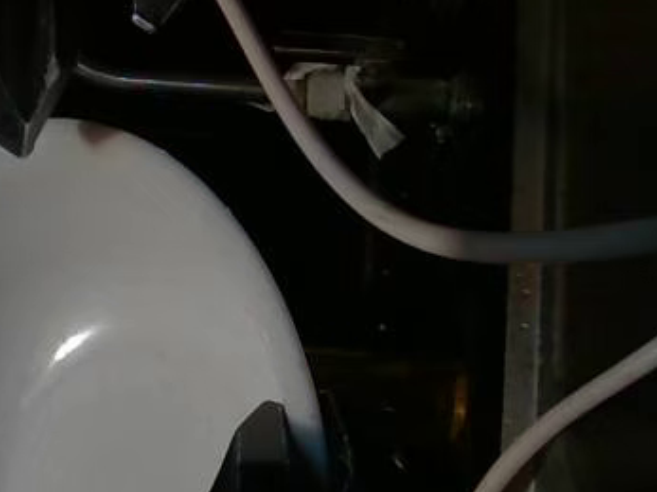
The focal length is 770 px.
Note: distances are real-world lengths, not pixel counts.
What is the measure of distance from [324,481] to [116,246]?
0.07 m

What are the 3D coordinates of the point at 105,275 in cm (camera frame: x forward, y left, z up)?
(14.5, 4.2, -0.5)

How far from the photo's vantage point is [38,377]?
160 millimetres

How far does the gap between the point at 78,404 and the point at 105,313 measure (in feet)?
0.07

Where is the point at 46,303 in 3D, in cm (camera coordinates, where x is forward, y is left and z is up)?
(15.6, 5.8, -1.2)

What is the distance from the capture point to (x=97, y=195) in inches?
5.22

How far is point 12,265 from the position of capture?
0.505 feet

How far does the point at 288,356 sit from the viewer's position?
0.320ft

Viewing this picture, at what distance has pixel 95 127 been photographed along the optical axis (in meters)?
0.12

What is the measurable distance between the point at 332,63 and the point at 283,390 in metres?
0.34

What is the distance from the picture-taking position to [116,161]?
0.12 metres

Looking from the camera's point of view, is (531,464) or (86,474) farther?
(531,464)

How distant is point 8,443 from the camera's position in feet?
0.53

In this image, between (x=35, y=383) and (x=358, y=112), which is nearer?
(x=35, y=383)

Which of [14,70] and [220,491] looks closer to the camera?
[220,491]

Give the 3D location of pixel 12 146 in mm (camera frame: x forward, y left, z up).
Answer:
(128, 53, 17)

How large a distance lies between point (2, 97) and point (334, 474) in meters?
0.08

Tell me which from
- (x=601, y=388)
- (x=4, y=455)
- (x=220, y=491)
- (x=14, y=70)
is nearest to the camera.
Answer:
(x=220, y=491)

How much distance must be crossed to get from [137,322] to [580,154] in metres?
0.31

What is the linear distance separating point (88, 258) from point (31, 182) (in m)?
0.02

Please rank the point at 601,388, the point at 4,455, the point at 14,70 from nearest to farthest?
1. the point at 14,70
2. the point at 4,455
3. the point at 601,388

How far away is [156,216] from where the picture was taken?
12.3cm

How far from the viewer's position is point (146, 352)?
0.14 m
